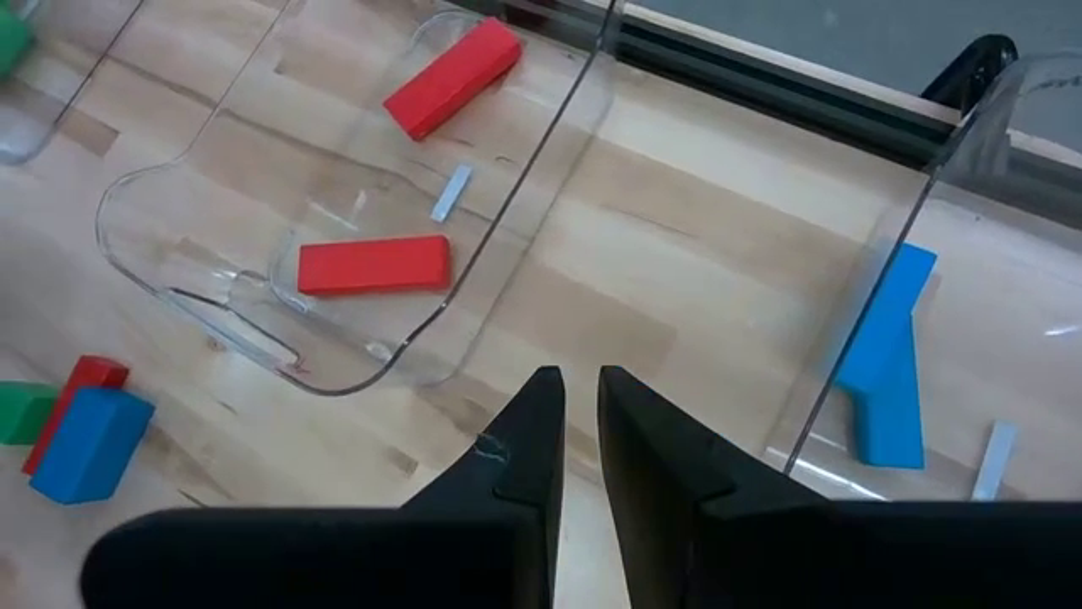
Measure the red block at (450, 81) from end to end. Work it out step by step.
Actual size ≈ 9.1 cm
Endpoints: (399, 124), (511, 32)
Apparent size = √((511 − 399)² + (124 − 32)²) = 145 px
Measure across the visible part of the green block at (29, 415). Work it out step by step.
Actual size ≈ 3.7 cm
Endpoints: (29, 383), (29, 444)
Apparent size = 444 − 383 = 61 px
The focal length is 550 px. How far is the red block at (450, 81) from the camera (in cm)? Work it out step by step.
Depth = focal length × actual size / apparent size = 550 × 9.1 / 145 = 34.5 cm
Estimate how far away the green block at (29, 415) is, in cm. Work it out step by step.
Depth = focal length × actual size / apparent size = 550 × 3.7 / 61 = 33.4 cm
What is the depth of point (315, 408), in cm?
32.4
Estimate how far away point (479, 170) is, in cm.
34.2
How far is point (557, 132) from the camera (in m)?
0.340
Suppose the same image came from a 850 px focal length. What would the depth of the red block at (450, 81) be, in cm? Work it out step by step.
Depth = focal length × actual size / apparent size = 850 × 9.1 / 145 = 53.3 cm
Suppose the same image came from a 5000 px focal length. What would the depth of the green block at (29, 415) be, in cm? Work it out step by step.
Depth = focal length × actual size / apparent size = 5000 × 3.7 / 61 = 303.3 cm
